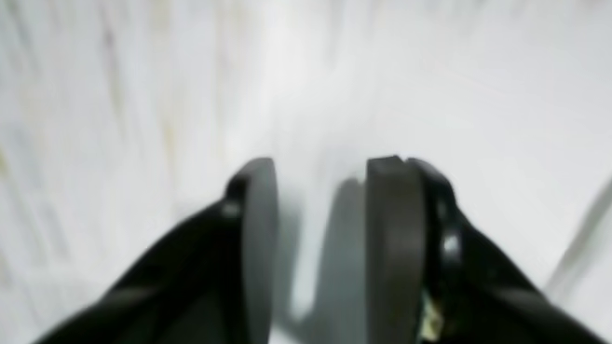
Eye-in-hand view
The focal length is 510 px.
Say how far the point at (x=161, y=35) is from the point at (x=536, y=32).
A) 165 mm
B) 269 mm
A) 165 mm
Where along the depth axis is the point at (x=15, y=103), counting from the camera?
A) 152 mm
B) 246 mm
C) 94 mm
B) 246 mm
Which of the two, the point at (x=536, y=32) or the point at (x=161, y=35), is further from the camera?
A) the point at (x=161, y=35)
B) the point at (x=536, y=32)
A) the point at (x=161, y=35)
